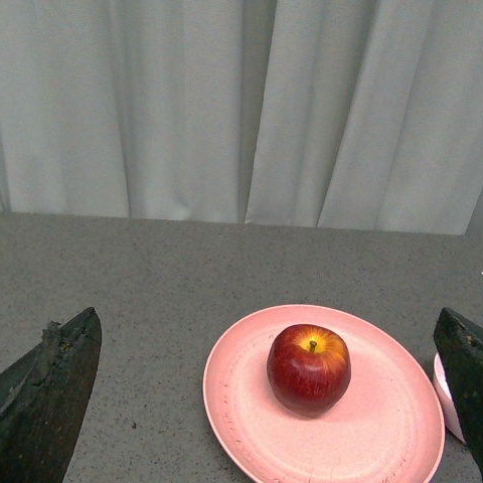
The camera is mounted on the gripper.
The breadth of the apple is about 8 centimeters.
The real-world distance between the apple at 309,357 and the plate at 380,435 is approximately 11 centimeters.
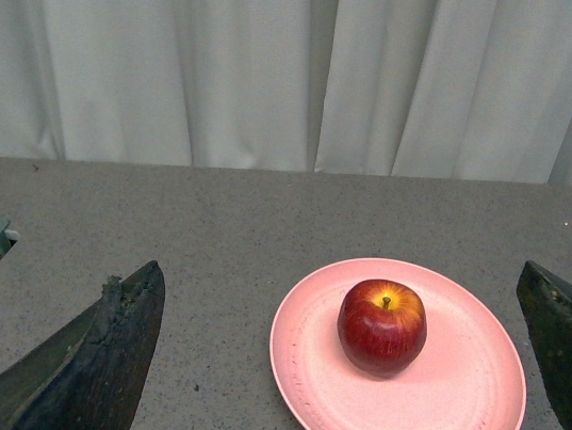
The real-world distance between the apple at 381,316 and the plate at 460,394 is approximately 11 centimeters.
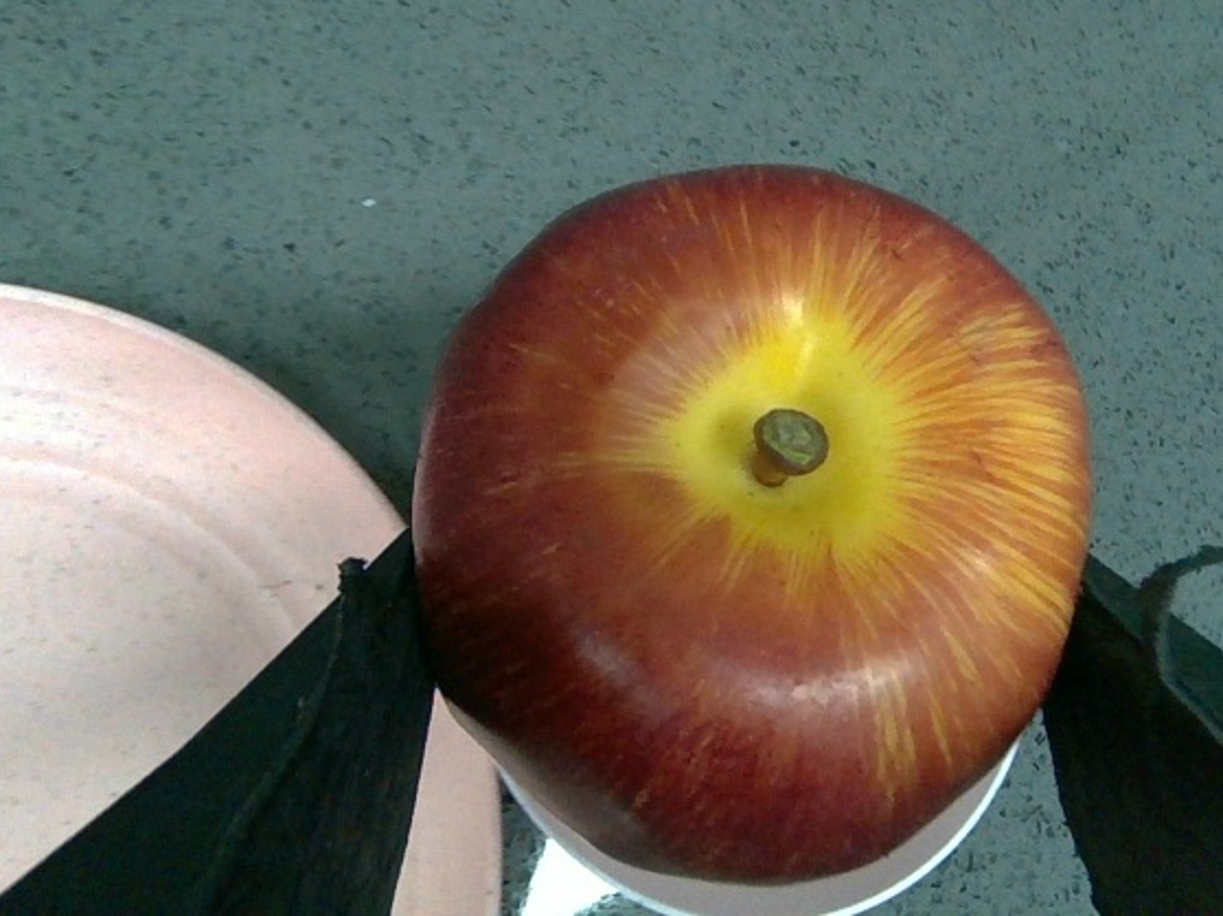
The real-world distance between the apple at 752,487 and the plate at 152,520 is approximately 16 centimeters.
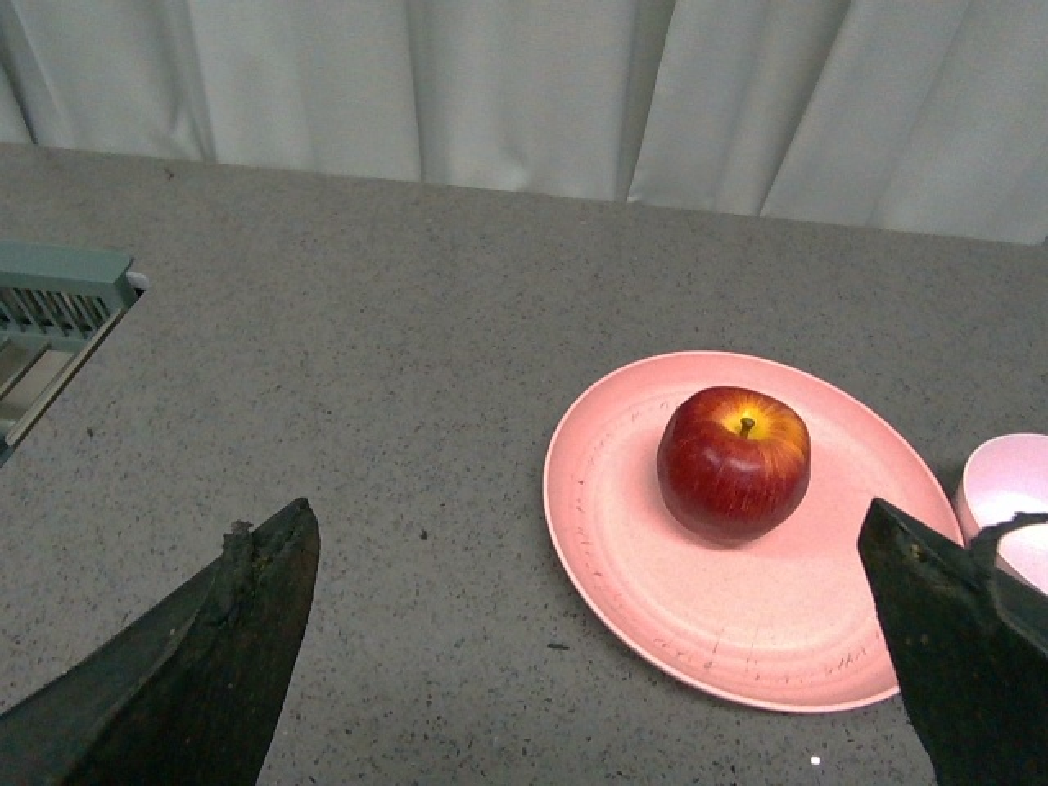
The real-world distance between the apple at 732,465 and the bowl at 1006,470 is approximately 20 centimeters.
